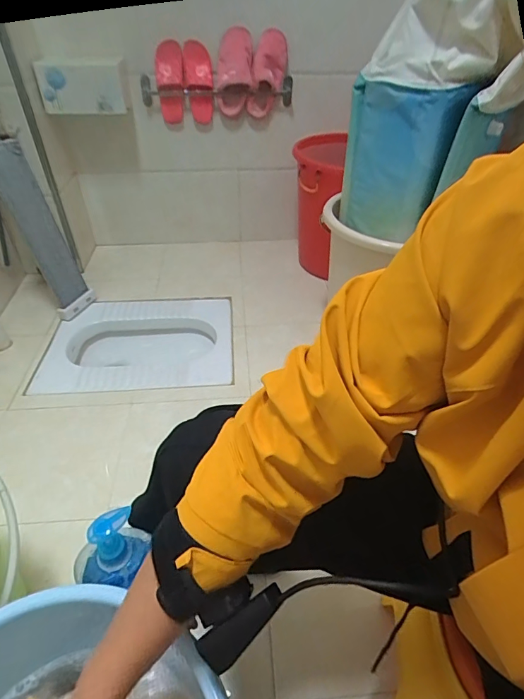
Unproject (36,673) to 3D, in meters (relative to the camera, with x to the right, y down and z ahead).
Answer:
(-0.253, 0.364, 0.454)

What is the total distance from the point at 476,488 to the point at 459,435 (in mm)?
30

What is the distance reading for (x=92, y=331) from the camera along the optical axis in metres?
1.221

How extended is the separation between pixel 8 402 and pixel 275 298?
2.641ft

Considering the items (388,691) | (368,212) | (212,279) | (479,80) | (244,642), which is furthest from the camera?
(212,279)

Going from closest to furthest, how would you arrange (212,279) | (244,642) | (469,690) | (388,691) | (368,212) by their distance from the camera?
(244,642) < (469,690) < (388,691) < (368,212) < (212,279)

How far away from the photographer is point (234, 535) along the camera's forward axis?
29.7 centimetres

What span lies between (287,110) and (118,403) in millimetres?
1062

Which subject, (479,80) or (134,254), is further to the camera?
(134,254)

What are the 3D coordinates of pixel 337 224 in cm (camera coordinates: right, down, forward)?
(17.9, -29.3, 95.1)

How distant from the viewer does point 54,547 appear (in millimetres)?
744

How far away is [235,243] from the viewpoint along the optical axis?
157.8 cm

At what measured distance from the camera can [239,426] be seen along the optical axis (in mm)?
312

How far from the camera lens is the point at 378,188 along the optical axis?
0.891 meters

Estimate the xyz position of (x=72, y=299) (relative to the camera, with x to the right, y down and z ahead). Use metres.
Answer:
(-0.598, -0.157, 1.275)

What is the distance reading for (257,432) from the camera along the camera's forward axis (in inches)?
11.73

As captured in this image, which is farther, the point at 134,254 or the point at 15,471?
the point at 134,254

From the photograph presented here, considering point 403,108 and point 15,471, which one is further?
point 15,471

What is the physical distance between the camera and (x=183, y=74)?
119.3 centimetres

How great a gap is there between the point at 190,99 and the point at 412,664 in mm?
1452

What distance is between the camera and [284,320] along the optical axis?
48.88 inches

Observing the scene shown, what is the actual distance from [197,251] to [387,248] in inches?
33.86

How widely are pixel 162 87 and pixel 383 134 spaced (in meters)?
0.729
